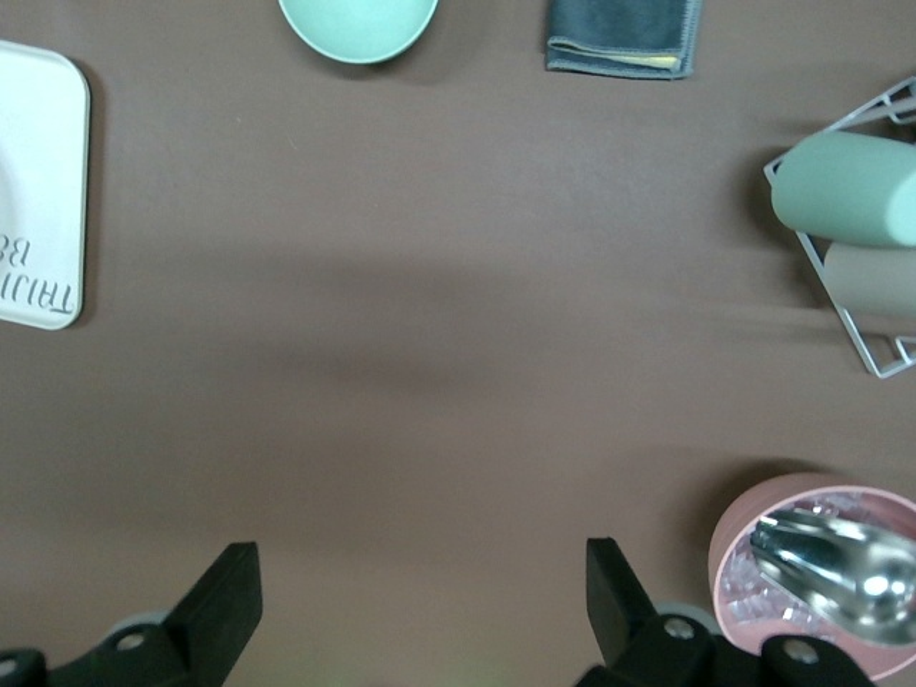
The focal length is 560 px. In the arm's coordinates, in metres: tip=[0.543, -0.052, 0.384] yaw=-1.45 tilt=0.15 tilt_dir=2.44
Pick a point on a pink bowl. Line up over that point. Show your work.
Pink bowl: pixel (777, 493)
Where the gripper would land: (488, 322)
Gap right in the image: about 0.257 m
Gap up in the image: about -0.139 m
Image right, in the arm's axes = (cos(yaw), sin(yaw)) = (cos(-1.45), sin(-1.45)) = (0.121, -0.993)
Image up, in the arm's axes = (-sin(yaw), cos(yaw)) = (0.993, 0.121)
Move = gap right * image right + gap up * image up = 0.257 * (0.121, -0.993) + (-0.139) * (0.993, 0.121) = (-0.107, -0.272) m
Goal = tip + move = (0.543, -0.052) + (-0.107, -0.272) = (0.436, -0.324) m
Length of the move = sqrt((-0.107)^2 + (-0.272)^2) = 0.292 m
Lined up to begin with (within 0.02 m)? 0.292 >= 0.02, so no
